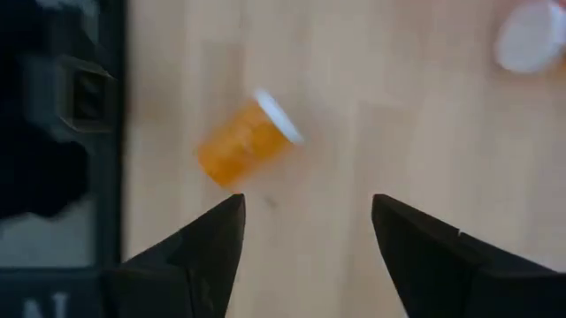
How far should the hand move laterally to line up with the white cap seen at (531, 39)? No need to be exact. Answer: 15 centimetres right
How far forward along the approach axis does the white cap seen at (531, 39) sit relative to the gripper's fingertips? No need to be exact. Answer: 10 centimetres
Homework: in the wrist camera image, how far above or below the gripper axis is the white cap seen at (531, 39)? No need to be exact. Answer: 6 centimetres up
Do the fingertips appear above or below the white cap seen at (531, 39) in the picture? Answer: below
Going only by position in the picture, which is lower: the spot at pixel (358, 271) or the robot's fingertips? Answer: the spot at pixel (358, 271)
